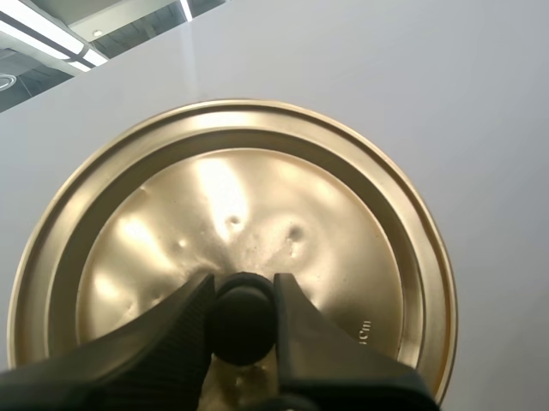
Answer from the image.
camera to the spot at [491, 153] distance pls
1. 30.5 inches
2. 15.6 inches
2
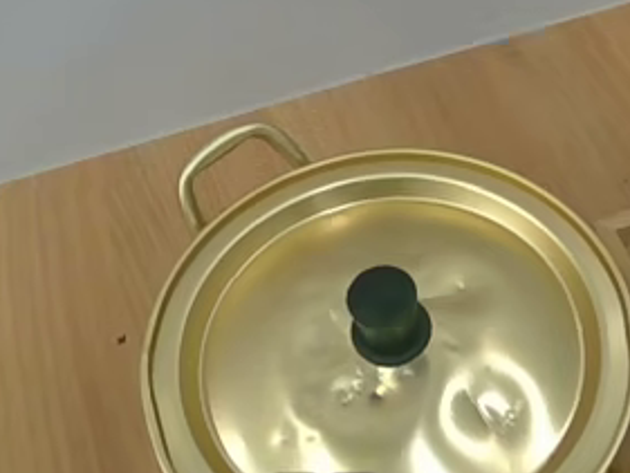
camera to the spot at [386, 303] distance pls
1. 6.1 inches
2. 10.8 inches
2
